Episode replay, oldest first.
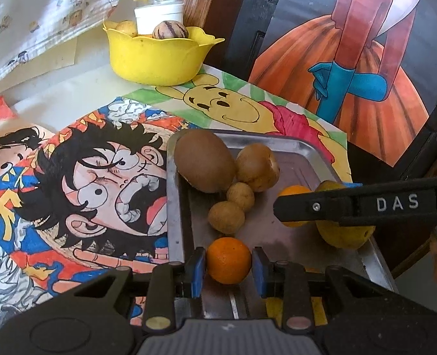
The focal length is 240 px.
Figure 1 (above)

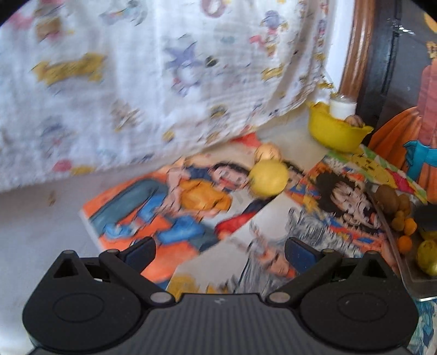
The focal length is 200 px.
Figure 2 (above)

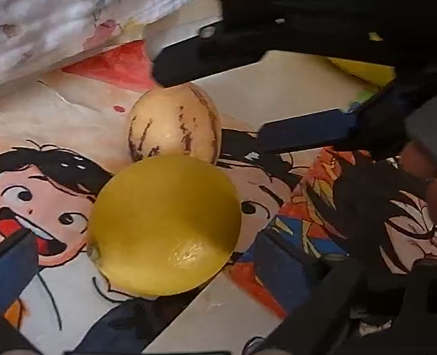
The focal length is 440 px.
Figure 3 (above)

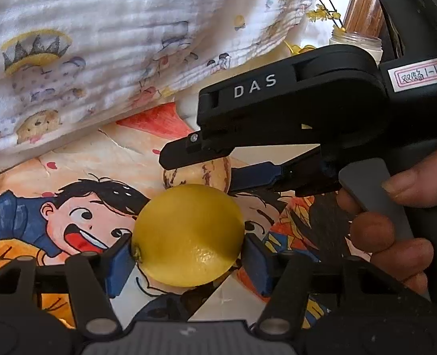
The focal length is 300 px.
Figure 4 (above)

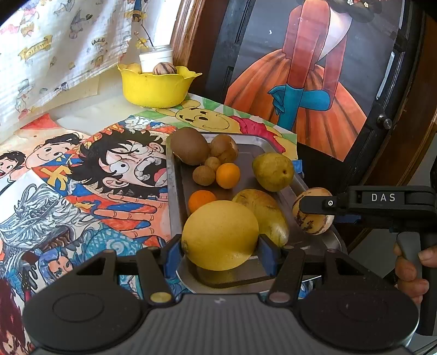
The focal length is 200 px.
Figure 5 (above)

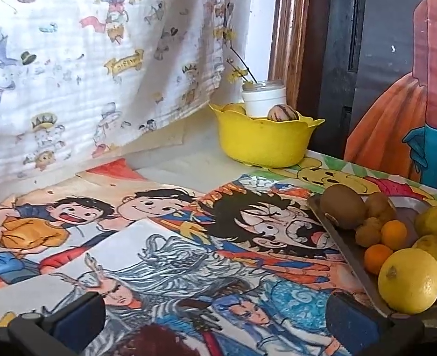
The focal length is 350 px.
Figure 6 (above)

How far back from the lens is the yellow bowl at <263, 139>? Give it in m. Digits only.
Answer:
0.591
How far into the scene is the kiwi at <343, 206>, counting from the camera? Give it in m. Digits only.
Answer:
0.400
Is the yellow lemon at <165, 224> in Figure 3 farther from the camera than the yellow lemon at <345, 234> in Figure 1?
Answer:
No.
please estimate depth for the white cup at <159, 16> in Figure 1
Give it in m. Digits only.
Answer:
0.303
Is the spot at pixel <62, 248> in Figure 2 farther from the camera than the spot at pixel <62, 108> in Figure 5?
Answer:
No.
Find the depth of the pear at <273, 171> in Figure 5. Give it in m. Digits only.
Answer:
0.257
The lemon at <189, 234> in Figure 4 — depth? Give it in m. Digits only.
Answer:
0.131
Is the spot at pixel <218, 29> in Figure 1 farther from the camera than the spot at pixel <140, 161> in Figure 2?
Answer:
Yes.
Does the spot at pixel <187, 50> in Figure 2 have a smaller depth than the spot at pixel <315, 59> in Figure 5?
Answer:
Yes.
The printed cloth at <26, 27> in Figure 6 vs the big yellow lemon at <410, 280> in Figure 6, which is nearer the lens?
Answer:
big yellow lemon
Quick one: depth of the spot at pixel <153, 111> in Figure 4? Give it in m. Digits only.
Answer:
0.279
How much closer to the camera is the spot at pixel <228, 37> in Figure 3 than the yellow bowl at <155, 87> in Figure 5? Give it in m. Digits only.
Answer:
0.248
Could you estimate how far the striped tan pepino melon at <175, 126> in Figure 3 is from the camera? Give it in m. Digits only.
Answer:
0.204
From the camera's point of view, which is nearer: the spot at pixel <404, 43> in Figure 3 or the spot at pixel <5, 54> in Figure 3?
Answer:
spot at pixel <404, 43> in Figure 3
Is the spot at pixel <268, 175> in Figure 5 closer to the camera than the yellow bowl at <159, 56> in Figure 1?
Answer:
Yes.
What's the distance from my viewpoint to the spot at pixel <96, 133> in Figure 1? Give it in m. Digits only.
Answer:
0.255
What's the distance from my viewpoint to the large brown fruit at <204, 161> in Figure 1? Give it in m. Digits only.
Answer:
0.207
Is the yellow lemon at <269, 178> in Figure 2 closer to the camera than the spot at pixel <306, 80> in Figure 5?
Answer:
Yes.
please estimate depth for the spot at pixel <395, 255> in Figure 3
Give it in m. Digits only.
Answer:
0.238
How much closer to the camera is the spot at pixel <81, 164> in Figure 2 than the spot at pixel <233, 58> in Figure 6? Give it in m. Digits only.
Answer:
0.497
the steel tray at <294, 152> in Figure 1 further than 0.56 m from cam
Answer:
No.
